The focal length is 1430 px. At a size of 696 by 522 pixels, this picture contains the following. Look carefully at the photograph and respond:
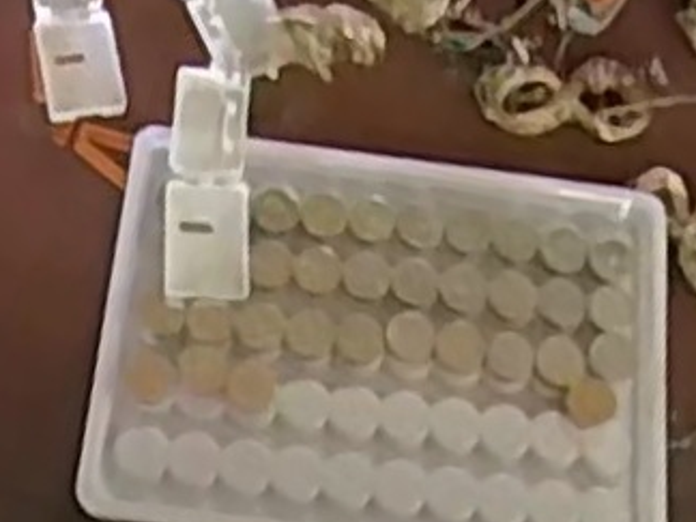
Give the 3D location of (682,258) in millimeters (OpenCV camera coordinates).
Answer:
(81, -1, 359)

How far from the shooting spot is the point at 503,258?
1.140 feet

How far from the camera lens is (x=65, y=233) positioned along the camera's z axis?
0.342m

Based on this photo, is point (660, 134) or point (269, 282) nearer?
point (269, 282)

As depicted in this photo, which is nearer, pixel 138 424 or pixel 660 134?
pixel 138 424

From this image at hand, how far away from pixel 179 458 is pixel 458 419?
0.065 metres

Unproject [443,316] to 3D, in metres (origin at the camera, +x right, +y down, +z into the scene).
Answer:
(0.022, 0.013, 0.340)

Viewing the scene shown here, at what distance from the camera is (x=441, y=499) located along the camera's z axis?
329mm

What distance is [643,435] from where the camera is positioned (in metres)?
0.339

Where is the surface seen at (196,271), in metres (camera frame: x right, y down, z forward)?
(-0.035, 0.003, 0.332)

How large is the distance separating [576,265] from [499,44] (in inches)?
2.45

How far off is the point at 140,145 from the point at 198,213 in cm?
2.5

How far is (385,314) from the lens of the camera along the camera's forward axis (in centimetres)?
33.8

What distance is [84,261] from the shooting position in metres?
0.340

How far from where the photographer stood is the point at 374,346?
336 millimetres

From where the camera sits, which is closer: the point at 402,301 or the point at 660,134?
the point at 402,301

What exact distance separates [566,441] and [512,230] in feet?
0.167

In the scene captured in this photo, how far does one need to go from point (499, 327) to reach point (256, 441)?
63 millimetres

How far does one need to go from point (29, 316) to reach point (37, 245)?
0.057ft

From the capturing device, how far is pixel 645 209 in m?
0.356

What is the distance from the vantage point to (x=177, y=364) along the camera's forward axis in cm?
33.0
